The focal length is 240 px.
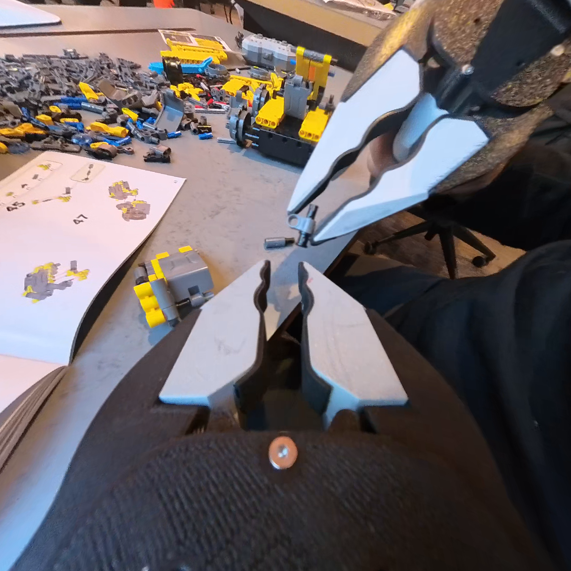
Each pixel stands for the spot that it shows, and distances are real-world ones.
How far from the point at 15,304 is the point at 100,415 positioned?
0.122m

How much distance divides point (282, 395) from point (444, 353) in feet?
0.361

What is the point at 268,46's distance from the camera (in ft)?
1.457

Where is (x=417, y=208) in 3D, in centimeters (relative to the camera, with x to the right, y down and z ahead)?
(64.6, -38.0, 117.5)

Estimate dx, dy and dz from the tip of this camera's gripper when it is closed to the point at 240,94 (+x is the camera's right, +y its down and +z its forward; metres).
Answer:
(-0.061, -0.244, 0.172)

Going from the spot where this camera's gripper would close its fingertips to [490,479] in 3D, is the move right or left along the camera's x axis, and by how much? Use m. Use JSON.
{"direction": "right", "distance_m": 0.043}

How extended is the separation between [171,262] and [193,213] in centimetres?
7.6

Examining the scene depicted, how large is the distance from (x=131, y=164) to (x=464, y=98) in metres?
0.267

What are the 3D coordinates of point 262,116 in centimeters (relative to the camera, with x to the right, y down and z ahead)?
(-2.4, -17.9, 25.4)

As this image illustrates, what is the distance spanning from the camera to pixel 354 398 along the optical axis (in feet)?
0.210

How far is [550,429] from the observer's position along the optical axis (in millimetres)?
103

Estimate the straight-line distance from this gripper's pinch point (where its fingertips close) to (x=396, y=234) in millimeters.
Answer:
1152

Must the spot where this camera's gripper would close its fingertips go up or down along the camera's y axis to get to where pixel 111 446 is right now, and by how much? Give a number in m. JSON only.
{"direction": "down", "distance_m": 0.051}

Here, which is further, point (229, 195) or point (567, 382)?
point (229, 195)

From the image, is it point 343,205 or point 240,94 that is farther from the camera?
point 240,94

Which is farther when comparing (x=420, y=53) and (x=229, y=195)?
(x=229, y=195)

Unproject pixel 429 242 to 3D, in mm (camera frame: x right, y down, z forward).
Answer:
(799, -236, 1325)

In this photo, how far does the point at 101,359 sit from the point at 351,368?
136 millimetres

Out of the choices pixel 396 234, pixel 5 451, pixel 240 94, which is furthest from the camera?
pixel 396 234

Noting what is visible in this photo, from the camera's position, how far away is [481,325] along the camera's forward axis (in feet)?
0.497

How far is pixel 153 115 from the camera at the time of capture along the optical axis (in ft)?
0.916

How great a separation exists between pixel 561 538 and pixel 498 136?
0.172 metres

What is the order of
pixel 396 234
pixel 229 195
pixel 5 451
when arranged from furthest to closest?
pixel 396 234, pixel 229 195, pixel 5 451

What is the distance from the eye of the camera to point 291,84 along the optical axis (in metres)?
0.235

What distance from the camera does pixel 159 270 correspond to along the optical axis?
14.8 cm

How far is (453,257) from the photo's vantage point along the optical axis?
1097 millimetres

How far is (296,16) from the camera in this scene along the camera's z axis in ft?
1.796
